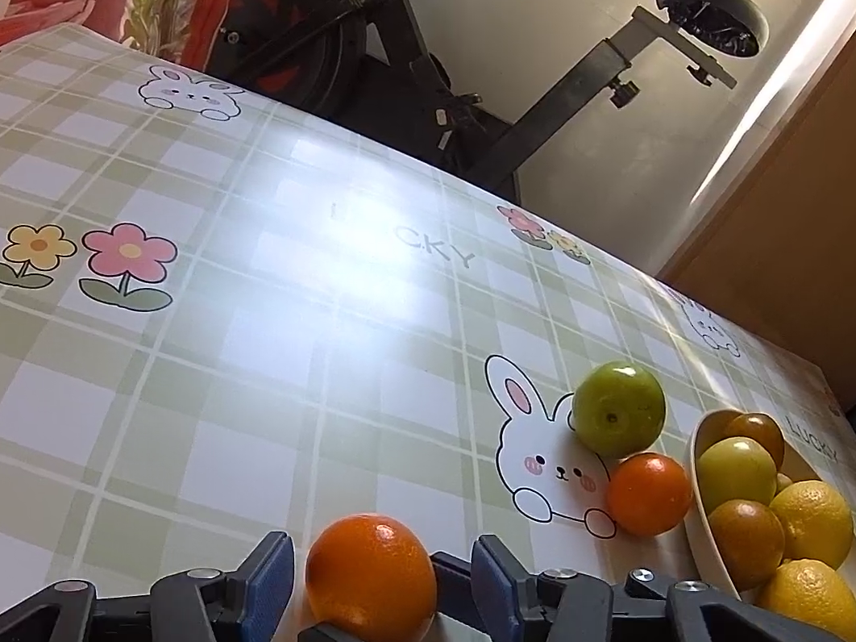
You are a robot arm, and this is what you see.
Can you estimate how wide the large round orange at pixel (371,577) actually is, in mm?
34mm

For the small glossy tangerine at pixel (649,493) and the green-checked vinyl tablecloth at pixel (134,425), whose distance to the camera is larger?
the small glossy tangerine

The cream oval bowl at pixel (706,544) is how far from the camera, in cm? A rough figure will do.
23cm

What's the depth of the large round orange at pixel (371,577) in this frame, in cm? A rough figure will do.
14cm

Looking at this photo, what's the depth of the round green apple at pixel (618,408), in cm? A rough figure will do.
25cm

